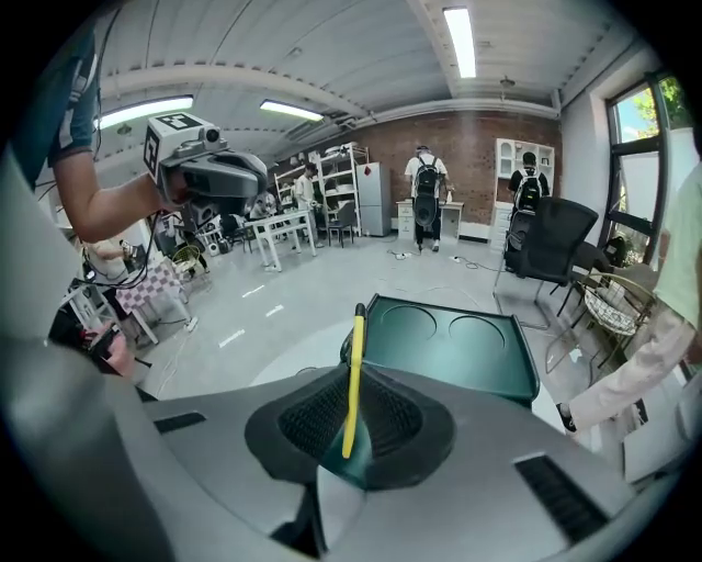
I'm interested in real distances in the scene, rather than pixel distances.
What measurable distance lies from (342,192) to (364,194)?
619 millimetres

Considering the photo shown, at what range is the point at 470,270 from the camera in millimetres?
2024

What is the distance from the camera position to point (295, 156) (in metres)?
4.835

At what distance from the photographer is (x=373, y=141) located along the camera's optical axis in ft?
11.140

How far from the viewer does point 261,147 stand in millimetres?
4254

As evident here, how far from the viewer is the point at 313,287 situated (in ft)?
6.952

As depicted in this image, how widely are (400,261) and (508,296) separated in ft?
4.991

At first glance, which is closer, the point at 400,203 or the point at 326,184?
the point at 400,203

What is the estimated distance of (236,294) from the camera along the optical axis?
2.147 metres

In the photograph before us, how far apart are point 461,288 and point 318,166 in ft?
14.392

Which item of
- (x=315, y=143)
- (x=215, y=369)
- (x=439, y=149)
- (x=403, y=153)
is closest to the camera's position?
(x=215, y=369)

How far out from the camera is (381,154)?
3.479 m

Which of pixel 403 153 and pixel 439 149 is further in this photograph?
pixel 403 153

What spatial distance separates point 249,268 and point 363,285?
250.1 centimetres

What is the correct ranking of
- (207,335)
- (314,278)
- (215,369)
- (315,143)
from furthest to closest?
1. (315,143)
2. (314,278)
3. (207,335)
4. (215,369)

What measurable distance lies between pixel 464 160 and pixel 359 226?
110.98 inches

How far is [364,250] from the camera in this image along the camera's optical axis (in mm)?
3152

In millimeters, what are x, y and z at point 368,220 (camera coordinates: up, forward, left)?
(1472, 3863, -340)

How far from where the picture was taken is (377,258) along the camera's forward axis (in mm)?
2734

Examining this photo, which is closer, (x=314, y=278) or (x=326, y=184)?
(x=314, y=278)

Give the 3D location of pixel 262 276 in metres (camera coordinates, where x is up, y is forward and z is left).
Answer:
(0.083, 2.630, 1.563)

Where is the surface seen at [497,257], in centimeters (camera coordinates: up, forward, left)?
(40.9, 233.9, -249.1)

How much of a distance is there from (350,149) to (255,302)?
366.1 centimetres
